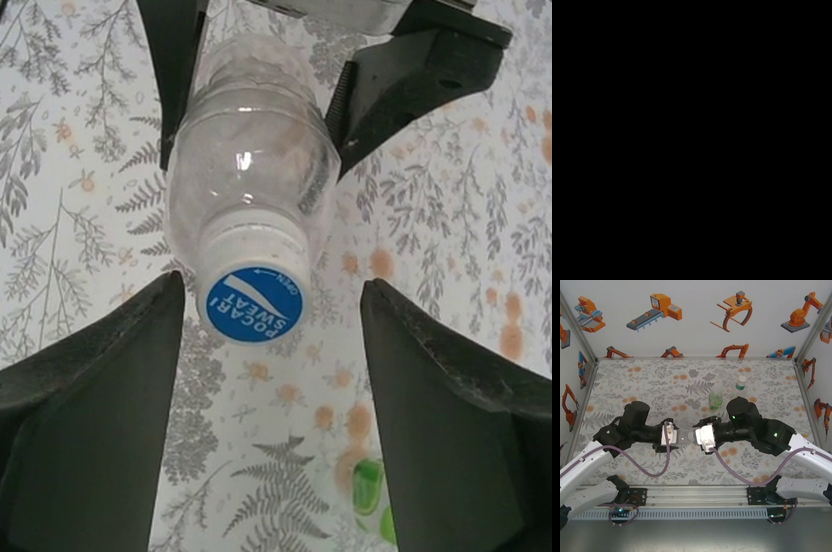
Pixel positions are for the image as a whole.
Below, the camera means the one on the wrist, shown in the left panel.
> Say whether the blue cap seen at column 253, row 303 is less than 0.8 inches from the pincer tips.
yes
